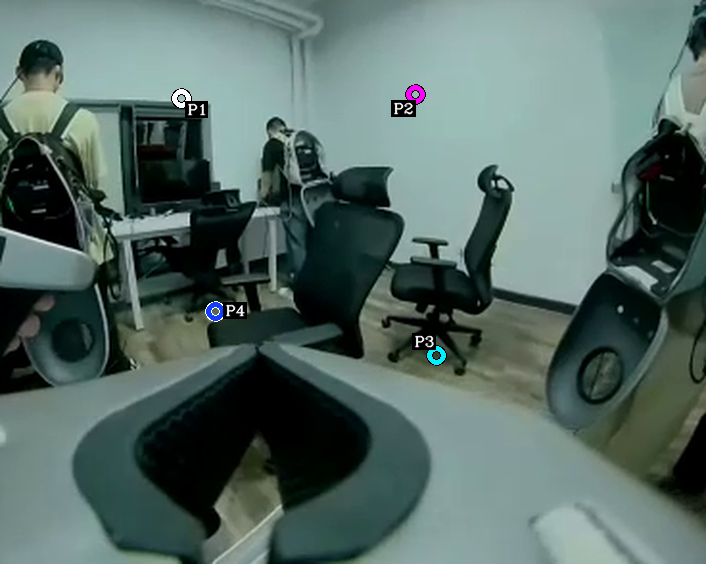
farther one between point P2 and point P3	point P2
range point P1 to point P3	9 ft
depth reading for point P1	6 ft
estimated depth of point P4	7 ft
